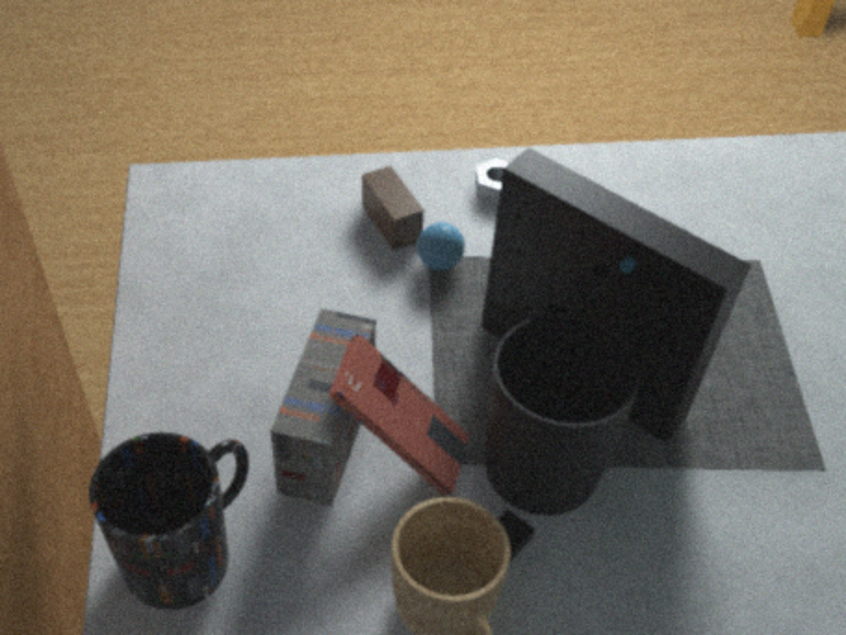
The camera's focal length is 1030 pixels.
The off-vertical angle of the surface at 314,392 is 90 deg.
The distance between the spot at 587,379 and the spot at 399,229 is 24.9 centimeters.
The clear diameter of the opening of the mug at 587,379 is 9.4 centimeters.
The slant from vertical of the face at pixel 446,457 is 44 deg.
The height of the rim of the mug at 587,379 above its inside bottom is 11.9 centimeters.
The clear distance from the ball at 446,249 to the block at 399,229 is 1.2 centimeters.
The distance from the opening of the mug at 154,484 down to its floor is 9.6 centimeters.
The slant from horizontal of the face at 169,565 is 88 deg.
